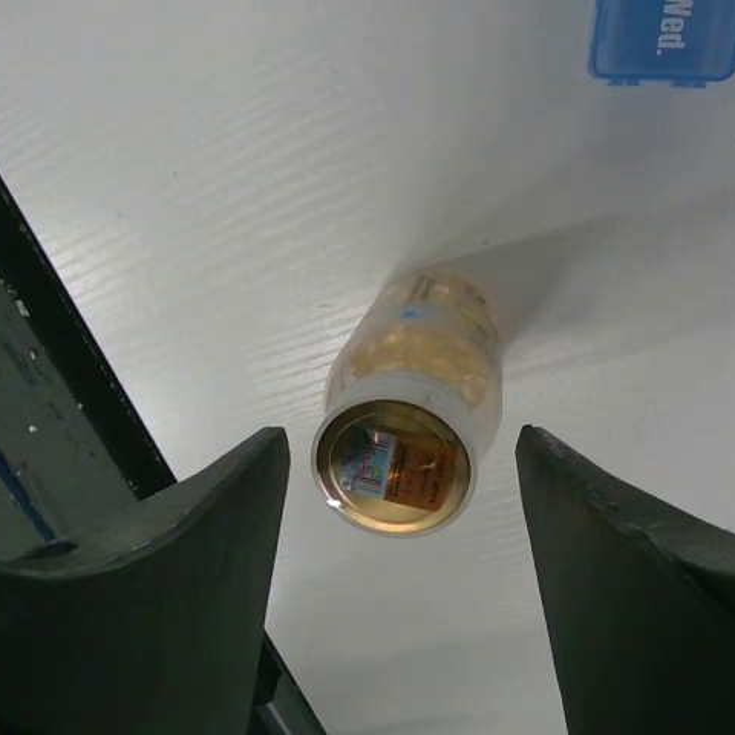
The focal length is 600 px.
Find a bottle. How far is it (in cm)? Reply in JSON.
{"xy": [411, 421], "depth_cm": 13.6}
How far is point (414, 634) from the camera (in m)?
0.286
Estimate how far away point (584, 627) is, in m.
0.094
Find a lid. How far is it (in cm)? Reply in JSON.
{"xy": [680, 42], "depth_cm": 16.0}
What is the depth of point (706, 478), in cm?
23.1
